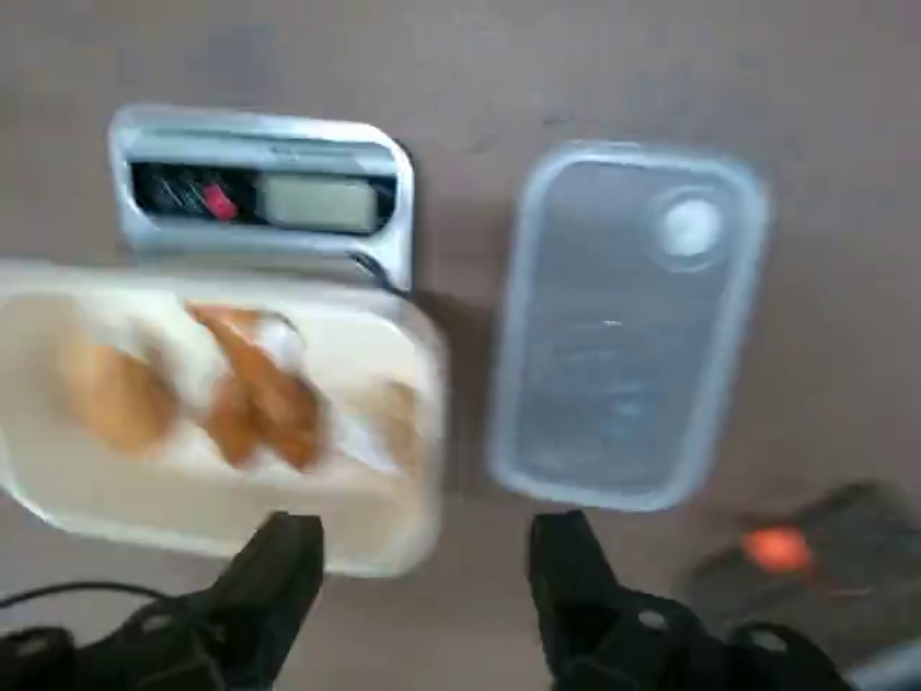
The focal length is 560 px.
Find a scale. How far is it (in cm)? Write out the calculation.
Position in the image: (228, 187)
Opposite edges: (114, 177), (412, 210)
Apparent size = sqrt((412 - 114)**2 + (210 - 177)**2) = 300 px
True size ~ 15.0 cm
Depth = focal length * true size / apparent size = 560 * 15.0 / 300 = 28.0 cm
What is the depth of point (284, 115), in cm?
26.9
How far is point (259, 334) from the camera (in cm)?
25.1
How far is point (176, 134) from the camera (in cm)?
26.4
